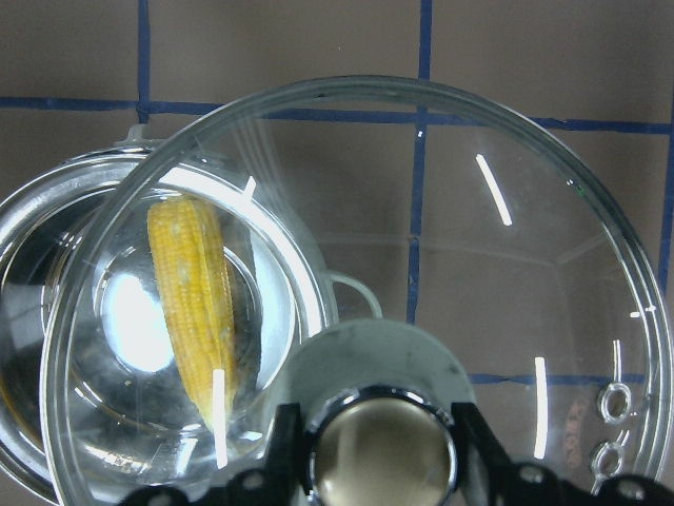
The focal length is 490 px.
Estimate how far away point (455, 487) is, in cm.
13.6
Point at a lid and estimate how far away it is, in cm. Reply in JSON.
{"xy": [429, 194], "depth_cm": 44.0}
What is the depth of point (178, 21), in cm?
41.4
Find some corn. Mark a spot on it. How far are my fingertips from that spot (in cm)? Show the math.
Where the fingertips would meet: pixel (375, 429), depth ≈ 16.0 cm
Corn: pixel (183, 227), depth ≈ 33.2 cm
Forward = object depth - fingertip depth = 33.2 - 16.0 = 17.2 cm
Right of the fingertips ≈ -11.7 cm
Down from the fingertips ≈ -7.5 cm
Straight-line distance = √(forward² + right² + down²) = √(17.2² + (-11.7)² + (-7.5)²) = 22.1 cm
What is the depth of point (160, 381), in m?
0.339
